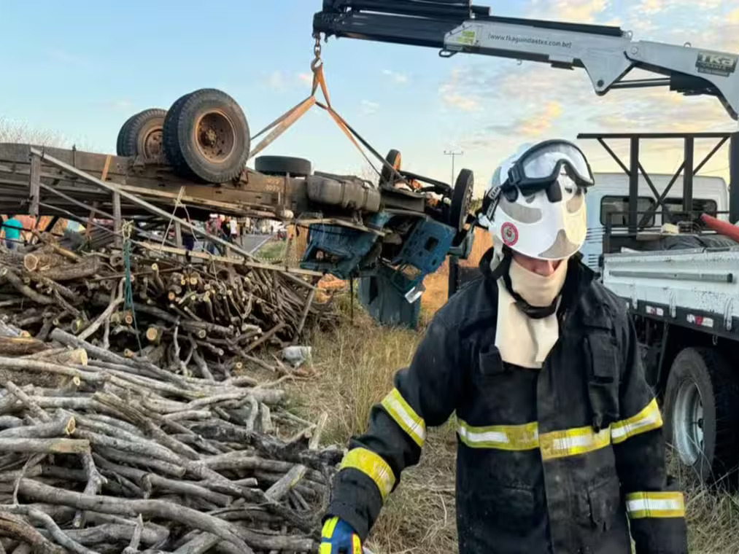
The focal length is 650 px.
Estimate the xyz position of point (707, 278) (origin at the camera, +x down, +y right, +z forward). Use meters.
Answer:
(0.01, 1.93, 3.71)

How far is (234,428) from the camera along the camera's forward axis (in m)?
3.91

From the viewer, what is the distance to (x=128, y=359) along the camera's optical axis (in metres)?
5.18

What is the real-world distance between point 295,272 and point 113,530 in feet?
14.5

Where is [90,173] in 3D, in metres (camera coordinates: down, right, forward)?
(-1.01, -2.72, 6.28)

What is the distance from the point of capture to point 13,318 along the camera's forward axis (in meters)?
5.83

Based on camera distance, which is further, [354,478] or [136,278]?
[136,278]

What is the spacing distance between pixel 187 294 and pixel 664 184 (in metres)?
5.64

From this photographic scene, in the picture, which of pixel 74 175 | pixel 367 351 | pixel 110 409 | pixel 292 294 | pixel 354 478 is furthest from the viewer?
pixel 292 294

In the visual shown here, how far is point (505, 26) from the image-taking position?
7.49 m

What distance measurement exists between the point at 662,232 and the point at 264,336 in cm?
437

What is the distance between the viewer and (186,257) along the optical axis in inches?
252

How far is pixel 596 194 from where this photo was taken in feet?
24.7

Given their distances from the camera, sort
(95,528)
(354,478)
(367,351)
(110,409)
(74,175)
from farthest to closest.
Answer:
(367,351) > (74,175) > (110,409) > (95,528) > (354,478)

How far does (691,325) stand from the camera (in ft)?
13.0

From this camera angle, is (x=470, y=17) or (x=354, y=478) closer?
(x=354, y=478)

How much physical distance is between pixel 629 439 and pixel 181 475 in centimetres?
218

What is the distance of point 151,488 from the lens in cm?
299

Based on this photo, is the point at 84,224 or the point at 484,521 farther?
the point at 84,224

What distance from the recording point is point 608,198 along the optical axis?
7.55m

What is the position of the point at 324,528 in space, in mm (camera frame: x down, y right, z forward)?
(605, -109, 1557)

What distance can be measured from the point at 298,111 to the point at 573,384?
20.9 ft

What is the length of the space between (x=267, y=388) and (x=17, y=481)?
2.89 m
